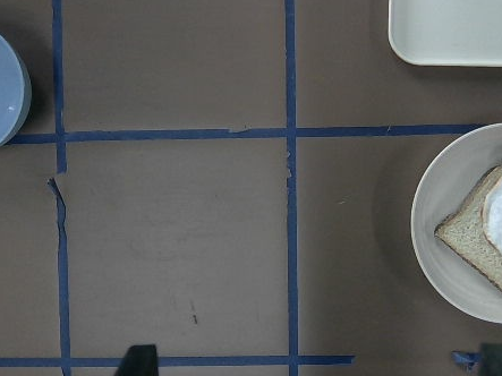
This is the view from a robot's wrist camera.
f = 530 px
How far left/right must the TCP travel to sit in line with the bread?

170 mm right

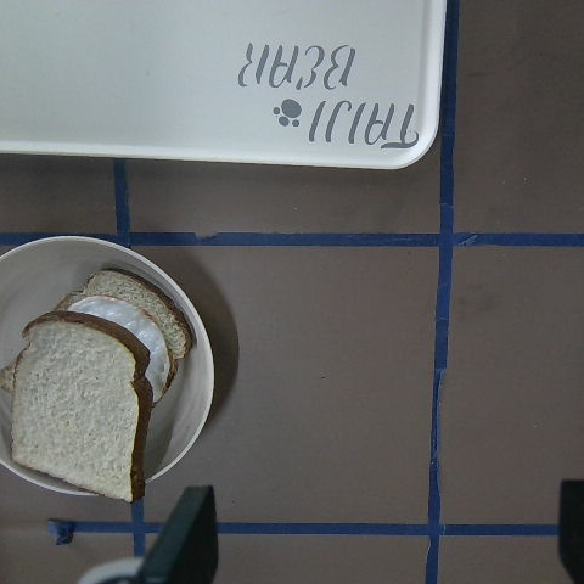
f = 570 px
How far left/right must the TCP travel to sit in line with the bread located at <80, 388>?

198 mm left

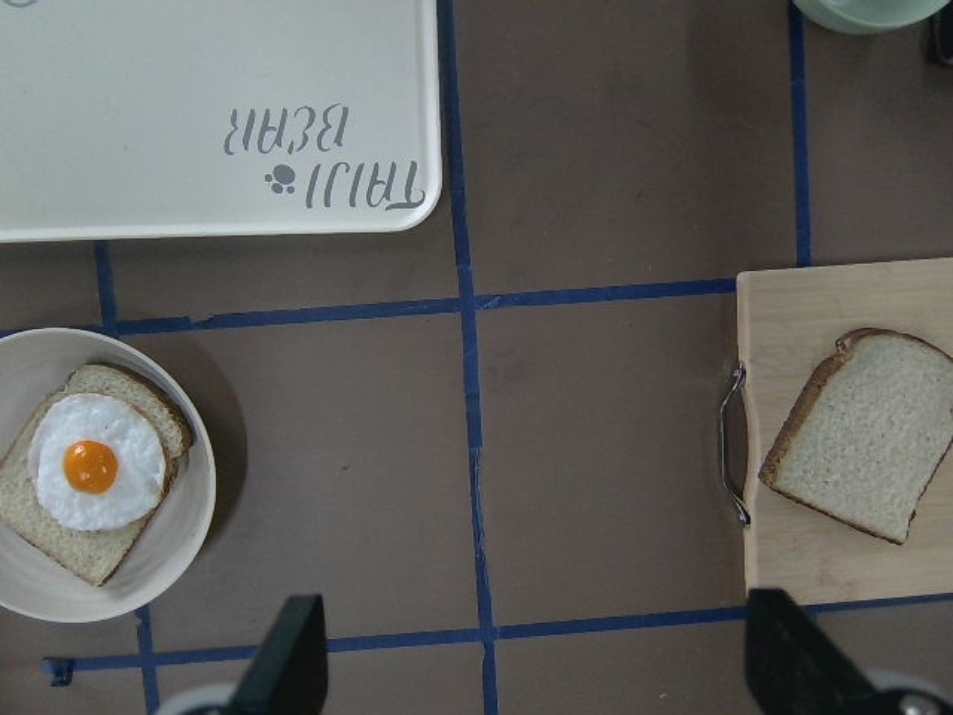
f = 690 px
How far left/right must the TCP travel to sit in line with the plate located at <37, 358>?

307 mm left

